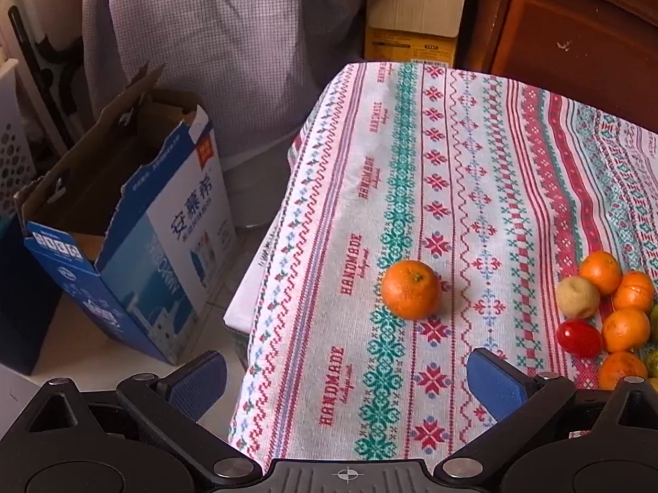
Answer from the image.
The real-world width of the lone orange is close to 0.031 metres.
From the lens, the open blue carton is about 0.352 metres away.
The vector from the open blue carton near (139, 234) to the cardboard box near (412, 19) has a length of 0.413 metres.
